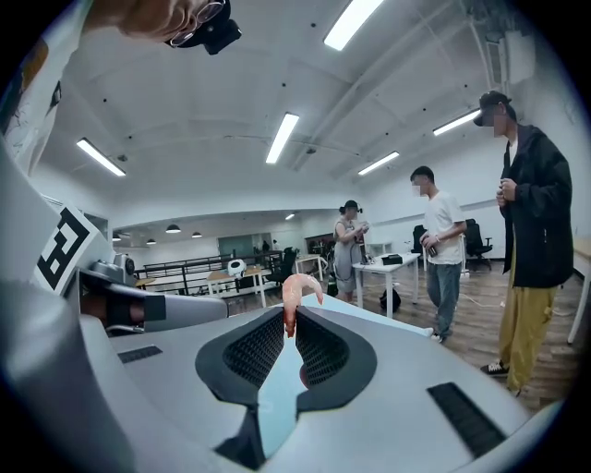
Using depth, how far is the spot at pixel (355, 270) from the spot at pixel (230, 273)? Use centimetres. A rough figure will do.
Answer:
189 cm
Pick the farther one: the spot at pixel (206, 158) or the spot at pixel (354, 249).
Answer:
the spot at pixel (206, 158)
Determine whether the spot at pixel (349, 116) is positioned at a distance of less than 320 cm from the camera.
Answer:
yep
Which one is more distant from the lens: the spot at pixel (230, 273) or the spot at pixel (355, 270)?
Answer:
the spot at pixel (230, 273)
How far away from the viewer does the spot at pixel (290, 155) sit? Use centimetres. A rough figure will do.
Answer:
320 cm
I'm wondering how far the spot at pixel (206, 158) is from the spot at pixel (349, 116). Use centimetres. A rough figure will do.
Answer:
313 cm
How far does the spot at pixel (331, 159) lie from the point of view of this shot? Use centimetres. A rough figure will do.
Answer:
345 cm
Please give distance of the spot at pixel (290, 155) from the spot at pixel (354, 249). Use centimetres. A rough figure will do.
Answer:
278 cm
